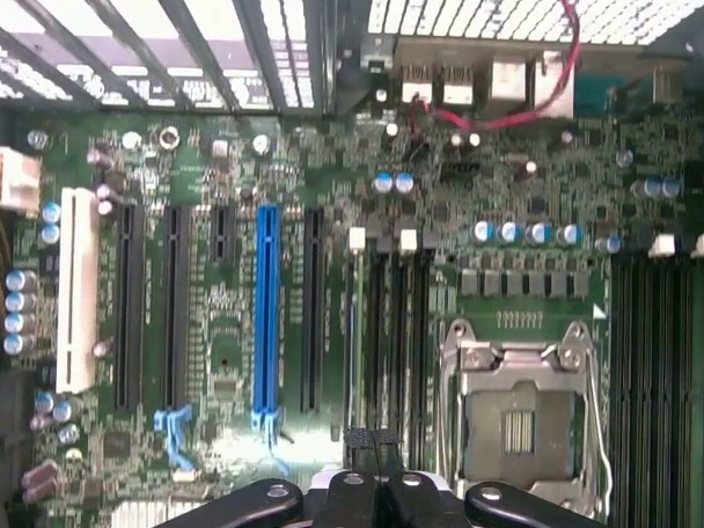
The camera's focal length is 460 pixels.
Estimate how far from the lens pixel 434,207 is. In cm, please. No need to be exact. About 21 centimetres
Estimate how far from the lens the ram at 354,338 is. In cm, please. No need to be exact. About 18 centimetres
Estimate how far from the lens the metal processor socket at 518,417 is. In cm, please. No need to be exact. About 21 centimetres
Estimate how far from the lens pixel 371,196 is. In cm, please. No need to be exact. About 21 centimetres
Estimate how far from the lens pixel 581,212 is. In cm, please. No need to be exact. About 22 centimetres
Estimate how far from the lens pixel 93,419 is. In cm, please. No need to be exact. About 20 centimetres
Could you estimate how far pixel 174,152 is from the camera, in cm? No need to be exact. About 21 centimetres
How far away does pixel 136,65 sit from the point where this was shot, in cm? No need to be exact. About 16 centimetres
